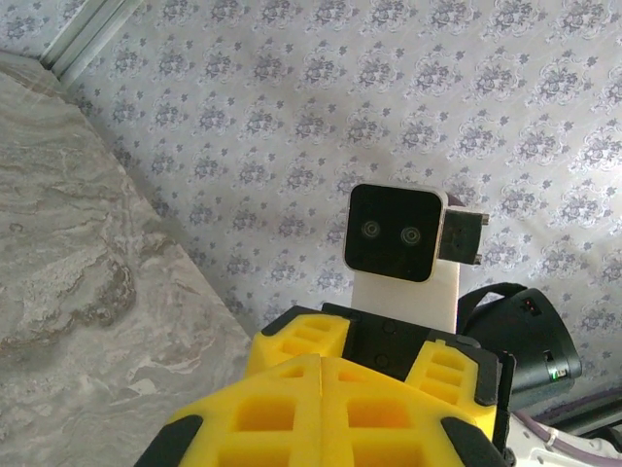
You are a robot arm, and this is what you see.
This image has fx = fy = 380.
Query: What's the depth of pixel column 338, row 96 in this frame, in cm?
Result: ~61.0 cm
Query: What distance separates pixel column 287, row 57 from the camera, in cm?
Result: ~61.2 cm
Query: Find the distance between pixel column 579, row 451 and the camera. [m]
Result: ~0.326 m
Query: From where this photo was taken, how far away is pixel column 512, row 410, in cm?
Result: ~24.9 cm
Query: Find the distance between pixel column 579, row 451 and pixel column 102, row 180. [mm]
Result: ~677 mm
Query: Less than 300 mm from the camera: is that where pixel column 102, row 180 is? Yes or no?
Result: no
